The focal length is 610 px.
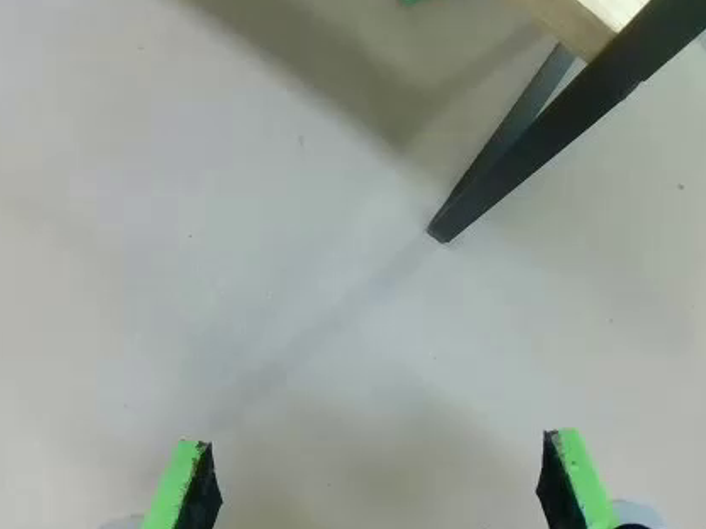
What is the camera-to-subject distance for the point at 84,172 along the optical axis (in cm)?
25.4

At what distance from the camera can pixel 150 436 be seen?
239 millimetres

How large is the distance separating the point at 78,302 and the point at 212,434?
8.1 cm

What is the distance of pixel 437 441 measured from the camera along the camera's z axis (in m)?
0.254

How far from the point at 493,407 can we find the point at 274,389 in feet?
0.313

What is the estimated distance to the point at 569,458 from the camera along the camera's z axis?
122 mm

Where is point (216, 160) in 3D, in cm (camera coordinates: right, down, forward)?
(-6.0, -4.6, 26.2)

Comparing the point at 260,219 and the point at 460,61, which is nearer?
the point at 260,219

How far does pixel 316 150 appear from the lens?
269 millimetres

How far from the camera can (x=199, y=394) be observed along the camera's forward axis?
24.5 cm

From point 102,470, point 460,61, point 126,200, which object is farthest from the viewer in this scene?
point 460,61

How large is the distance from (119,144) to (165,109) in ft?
0.087

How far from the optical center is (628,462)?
0.263 meters

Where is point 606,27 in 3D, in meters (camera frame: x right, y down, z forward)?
(0.052, -0.049, 0.112)

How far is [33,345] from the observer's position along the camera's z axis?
0.238m

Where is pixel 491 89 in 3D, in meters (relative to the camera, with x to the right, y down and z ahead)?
(0.068, -0.086, 0.285)

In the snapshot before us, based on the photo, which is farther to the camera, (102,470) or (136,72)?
(136,72)

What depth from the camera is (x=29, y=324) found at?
9.44 inches

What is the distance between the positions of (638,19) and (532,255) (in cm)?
17.8

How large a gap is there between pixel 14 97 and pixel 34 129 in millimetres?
22

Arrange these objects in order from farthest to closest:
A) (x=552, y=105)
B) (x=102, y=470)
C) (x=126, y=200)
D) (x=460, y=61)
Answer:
(x=460, y=61) → (x=126, y=200) → (x=102, y=470) → (x=552, y=105)

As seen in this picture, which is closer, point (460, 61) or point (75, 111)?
point (75, 111)

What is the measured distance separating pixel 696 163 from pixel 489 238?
13.5 centimetres
